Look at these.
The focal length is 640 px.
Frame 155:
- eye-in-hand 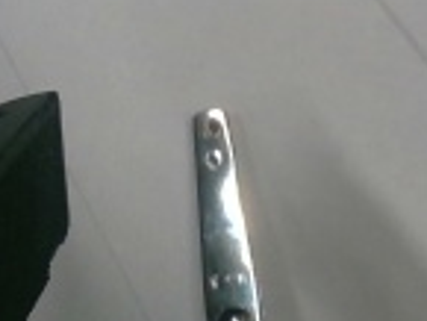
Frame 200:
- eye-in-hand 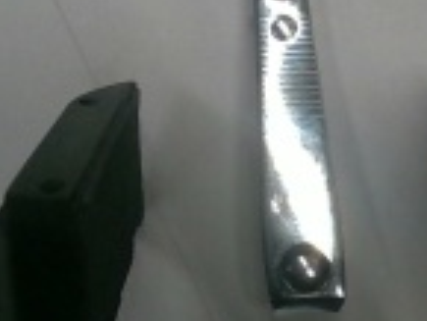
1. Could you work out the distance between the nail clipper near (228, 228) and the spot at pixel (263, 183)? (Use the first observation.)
1.5 cm
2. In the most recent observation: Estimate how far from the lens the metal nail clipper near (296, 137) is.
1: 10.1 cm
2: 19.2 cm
1
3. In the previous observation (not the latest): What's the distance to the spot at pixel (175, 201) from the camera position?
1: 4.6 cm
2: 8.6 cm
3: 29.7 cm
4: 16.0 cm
4
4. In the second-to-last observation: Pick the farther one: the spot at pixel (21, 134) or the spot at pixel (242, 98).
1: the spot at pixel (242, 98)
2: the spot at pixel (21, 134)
1
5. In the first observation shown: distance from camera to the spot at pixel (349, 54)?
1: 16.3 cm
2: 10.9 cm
1
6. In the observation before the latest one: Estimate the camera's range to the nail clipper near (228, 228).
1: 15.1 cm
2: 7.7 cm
1
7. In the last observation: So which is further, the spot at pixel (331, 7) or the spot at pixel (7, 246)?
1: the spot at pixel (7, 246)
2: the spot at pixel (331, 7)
2
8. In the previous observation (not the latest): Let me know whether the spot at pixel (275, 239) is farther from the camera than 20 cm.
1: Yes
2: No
2
